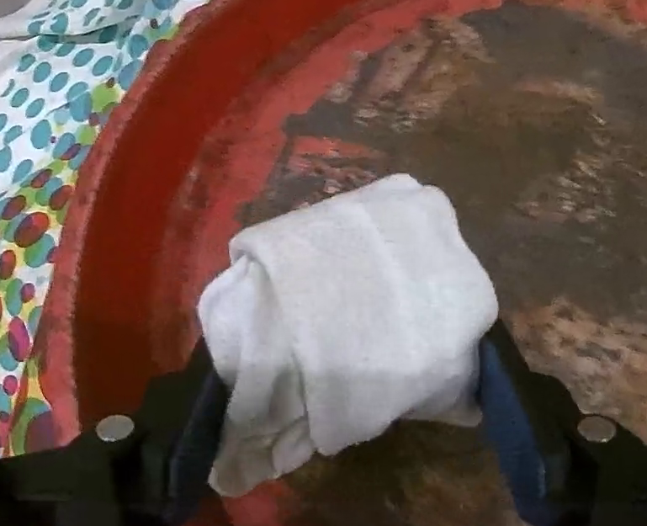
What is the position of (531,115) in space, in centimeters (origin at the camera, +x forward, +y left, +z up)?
(16.8, -7.4, 5.1)

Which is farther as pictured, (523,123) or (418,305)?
(523,123)

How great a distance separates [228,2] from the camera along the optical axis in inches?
6.40

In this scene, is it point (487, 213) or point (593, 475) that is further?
point (487, 213)

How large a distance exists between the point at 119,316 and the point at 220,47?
3.86 inches

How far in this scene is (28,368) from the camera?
163mm

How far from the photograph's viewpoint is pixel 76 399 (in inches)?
4.50

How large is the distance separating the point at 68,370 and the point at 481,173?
0.450 feet

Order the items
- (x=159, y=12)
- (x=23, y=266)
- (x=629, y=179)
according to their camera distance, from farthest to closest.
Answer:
(x=159, y=12) → (x=23, y=266) → (x=629, y=179)

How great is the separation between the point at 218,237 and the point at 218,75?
0.193 feet

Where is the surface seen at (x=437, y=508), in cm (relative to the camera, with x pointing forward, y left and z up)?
(12.9, -3.0, -6.8)

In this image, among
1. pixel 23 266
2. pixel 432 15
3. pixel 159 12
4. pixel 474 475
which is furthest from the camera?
pixel 159 12

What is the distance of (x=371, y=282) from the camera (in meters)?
0.11

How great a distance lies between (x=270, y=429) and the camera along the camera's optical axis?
11.0 cm

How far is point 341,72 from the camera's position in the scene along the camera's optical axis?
0.612ft

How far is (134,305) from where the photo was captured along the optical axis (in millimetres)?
147

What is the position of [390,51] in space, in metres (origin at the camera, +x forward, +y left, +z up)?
(0.187, -0.026, 0.081)

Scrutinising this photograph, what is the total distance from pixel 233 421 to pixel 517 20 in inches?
7.25

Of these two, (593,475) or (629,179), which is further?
(629,179)

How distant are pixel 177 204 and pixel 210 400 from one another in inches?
3.65

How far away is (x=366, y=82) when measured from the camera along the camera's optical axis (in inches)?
7.21

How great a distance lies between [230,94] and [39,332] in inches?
4.50

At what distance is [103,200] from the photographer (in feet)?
0.46
